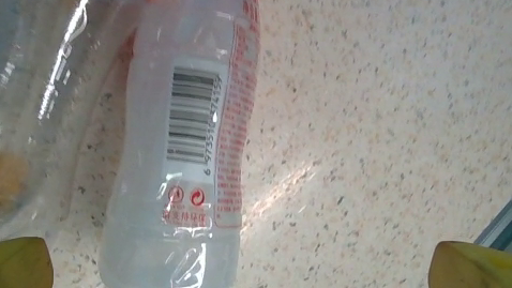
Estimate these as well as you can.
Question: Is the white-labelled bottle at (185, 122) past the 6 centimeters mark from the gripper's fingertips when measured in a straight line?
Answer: Yep

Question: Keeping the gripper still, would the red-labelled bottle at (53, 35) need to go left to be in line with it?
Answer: Nope

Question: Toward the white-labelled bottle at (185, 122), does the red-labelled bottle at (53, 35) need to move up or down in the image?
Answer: Down

